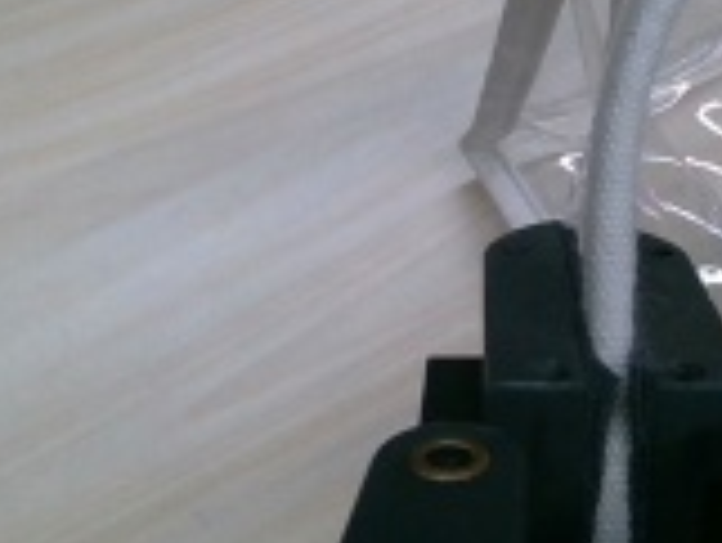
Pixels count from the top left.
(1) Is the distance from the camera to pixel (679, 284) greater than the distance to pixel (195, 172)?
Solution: no
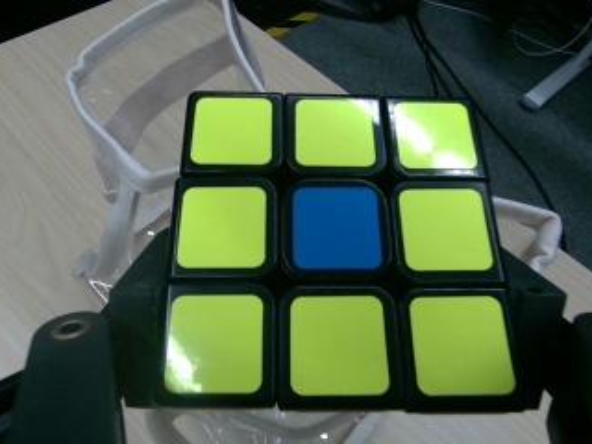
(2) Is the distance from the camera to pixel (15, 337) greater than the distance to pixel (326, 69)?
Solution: no
